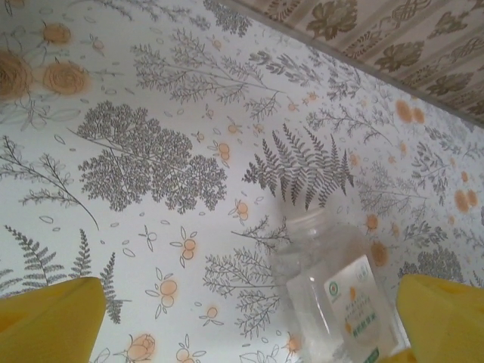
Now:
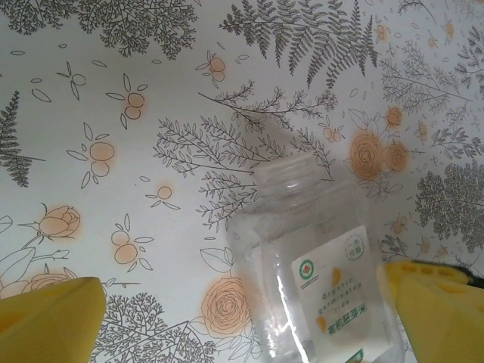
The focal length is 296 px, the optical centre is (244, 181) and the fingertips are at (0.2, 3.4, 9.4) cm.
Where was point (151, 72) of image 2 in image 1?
[199, 222]
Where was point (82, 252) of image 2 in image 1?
out of view
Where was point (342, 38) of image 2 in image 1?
[327, 170]
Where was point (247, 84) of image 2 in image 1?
[264, 218]
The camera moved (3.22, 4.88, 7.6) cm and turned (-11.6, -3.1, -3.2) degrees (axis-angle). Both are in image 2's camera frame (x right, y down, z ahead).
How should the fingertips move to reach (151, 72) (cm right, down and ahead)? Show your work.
Match in image 1: (199, 222)
Lens distortion: small
With the camera's turn undone = (199, 222) rotated by (11.6, 3.1, 3.2) degrees = (215, 160)
Parallax in y = 160 − 72 = 88 px
Pixels from centre = 160 − 181 = -21 px
Depth = (focal length × move down − pixels from centre × move ahead) / parallax = (296 × 4.88 − (-21) × 7.6) / 88 = (1444.48 − (-159.6)) / 88 = 1604.08 / 88 = 18.2 cm
Right of the camera = (x − centre x) × depth / focal length = (151 − 244) × 18.2 / 296 = -5.7 cm
Down from the camera = (y − centre y) × depth / focal length = (72 − 181) × 18.2 / 296 = -6.7 cm
From the fingertips = (right, down, depth) − fingertips = (-5.7, -6.7, 18.2) − (0.2, 3.4, 9.4) = (-5.9, -10.1, 8.8) cm
Between the fingers? no
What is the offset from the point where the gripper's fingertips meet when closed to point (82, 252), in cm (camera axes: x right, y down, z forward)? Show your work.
Match in image 1: out of view, so can't triangulate
Depth ≈ 16.2 cm
Right of the camera = (x − centre x) × depth / focal length = (82 − 244) × 16.2 / 296 = -8.9 cm
Down from the camera = (y − centre y) × depth / focal length = (252 − 181) × 16.2 / 296 = 3.9 cm
From the fingertips = (right, down, depth) − fingertips = (-8.9, 3.9, 16.2) − (0.2, 3.4, 9.4) = (-9.1, 0.5, 6.8) cm
Between the fingers? no
